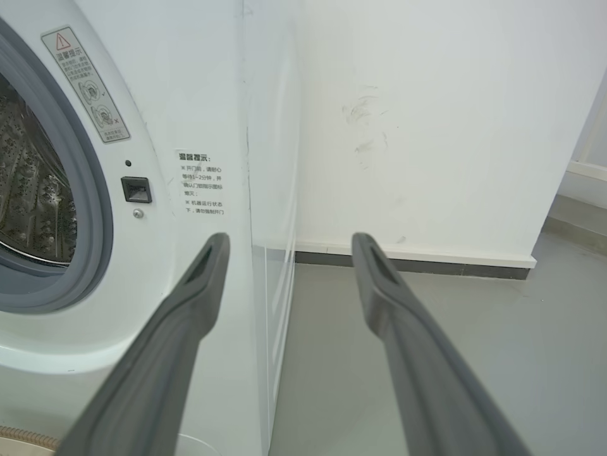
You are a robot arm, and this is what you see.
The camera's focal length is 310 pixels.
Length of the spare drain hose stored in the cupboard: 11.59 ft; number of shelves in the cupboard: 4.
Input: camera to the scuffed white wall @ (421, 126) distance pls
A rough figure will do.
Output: 80 cm
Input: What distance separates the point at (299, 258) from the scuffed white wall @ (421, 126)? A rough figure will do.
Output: 52 cm
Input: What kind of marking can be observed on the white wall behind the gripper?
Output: The white wall bears faint grey scuff marks and smudges.
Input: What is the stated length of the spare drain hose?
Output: The spare drain hose is stated to be 11.59 ft long.
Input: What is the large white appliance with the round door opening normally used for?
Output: Washing laundry.
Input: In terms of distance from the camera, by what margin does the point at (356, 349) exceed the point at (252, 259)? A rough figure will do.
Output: 46 cm
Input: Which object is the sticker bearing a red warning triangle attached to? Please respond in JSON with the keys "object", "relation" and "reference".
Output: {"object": "warning sticker", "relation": "on", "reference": "front of the white machine"}
